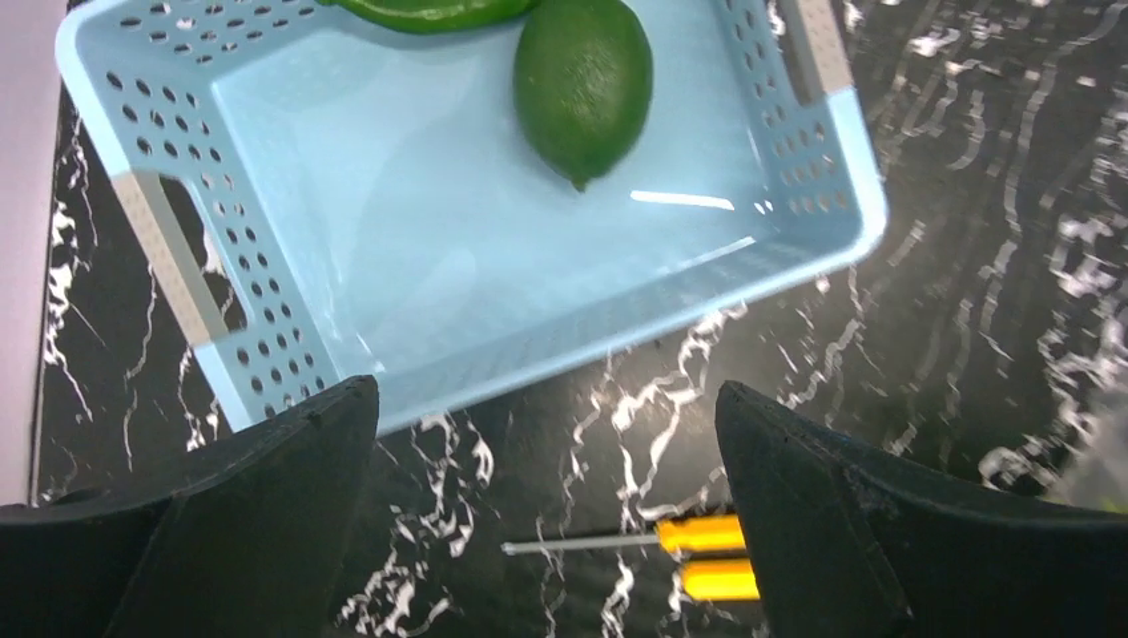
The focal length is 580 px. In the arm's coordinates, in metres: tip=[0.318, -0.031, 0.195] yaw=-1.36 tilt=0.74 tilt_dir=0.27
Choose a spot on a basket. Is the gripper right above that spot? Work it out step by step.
Basket: pixel (428, 269)
Going straight down, the gripper lands at: (564, 316)
Error right in the image ≈ -0.076 m
Error up in the image ≈ 0.023 m
Image right, in the arm's axes = (cos(yaw), sin(yaw)) = (cos(-1.36), sin(-1.36)) = (0.209, -0.978)
Image up, in the arm's axes = (-sin(yaw), cos(yaw)) = (0.978, 0.209)
Move = error right × image right + error up × image up = -0.076 × (0.209, -0.978) + 0.023 × (0.978, 0.209) = (0.007, 0.079) m
Target = tip + move = (0.318, -0.031) + (0.007, 0.079) = (0.325, 0.048) m
Distance to move = √(0.007² + 0.079²) = 0.079 m
Lined up (within 0.02 m)? 0.079 ≥ 0.02, so no
